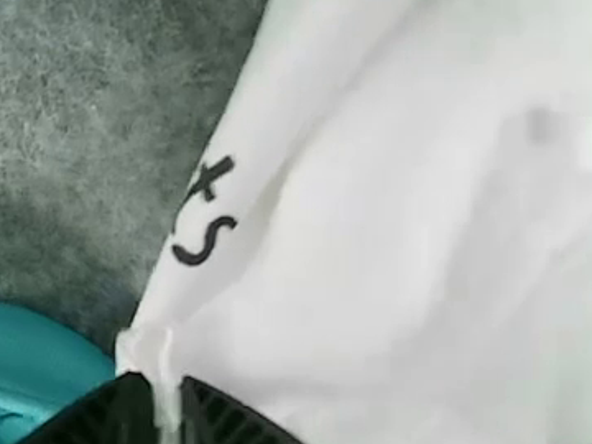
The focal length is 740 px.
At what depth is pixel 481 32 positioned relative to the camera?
15.9cm

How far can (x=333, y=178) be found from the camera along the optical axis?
156mm

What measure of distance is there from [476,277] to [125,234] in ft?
0.28

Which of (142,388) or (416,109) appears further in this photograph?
(416,109)

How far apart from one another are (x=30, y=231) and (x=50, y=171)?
0.054 feet

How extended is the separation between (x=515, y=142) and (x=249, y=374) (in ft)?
0.24

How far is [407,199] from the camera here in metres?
0.16

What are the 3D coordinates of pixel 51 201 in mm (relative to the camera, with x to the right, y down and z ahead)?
(-60, -5, 179)

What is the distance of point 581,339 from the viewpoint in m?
0.18

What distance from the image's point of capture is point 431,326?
0.17 metres

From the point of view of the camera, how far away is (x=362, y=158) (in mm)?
157

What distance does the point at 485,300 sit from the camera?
0.17 metres

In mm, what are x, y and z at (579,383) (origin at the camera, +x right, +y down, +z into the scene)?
(65, 38, 179)

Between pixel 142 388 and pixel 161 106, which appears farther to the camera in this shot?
pixel 161 106

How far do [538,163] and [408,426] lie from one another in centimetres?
6.5

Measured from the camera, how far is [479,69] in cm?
16.0

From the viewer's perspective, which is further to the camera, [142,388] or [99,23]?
[99,23]

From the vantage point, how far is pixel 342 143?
155 mm

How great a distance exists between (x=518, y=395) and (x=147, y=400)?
93mm

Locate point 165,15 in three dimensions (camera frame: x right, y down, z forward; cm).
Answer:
(-3.0, -4.7, 17.0)

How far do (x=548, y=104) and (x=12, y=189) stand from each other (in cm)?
12.3
